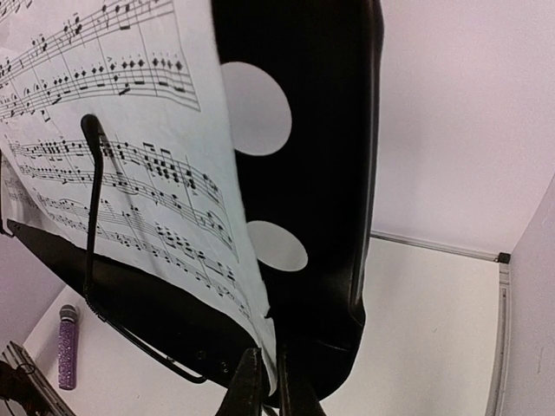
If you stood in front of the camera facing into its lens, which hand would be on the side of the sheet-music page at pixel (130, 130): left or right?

right

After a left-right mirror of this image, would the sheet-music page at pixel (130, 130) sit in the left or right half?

right

